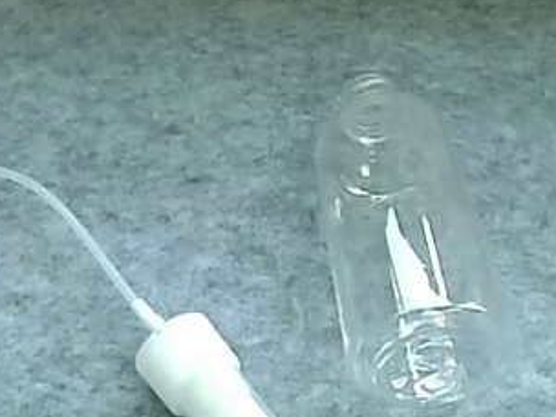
**Question:** What's the depth to the spot at pixel (320, 145)? No need to be exact. Reply in plain English.
**Answer:** The spot at pixel (320, 145) has a depth from the camera of 291 millimetres.

**Question:** What's the depth to the spot at pixel (121, 185)? No need to be exact. Reply in plain English.
**Answer:** The spot at pixel (121, 185) has a depth from the camera of 272 millimetres.

**Question:** What's the depth to the spot at pixel (68, 171)? No need to be exact. Reply in plain English.
**Answer:** The spot at pixel (68, 171) has a depth from the camera of 276 millimetres.

**Question:** What's the depth to the spot at pixel (81, 224)? No need to be exact. Reply in plain English.
**Answer:** The spot at pixel (81, 224) has a depth from the camera of 259 millimetres.

**Question:** What's the depth to the spot at pixel (220, 57)? No need to be exact. Reply in plain English.
**Answer:** The spot at pixel (220, 57) has a depth from the camera of 326 millimetres.

**Question:** What's the depth to the spot at pixel (278, 408)? No need to be exact. Reply in plain English.
**Answer:** The spot at pixel (278, 408) has a depth from the camera of 215 millimetres.

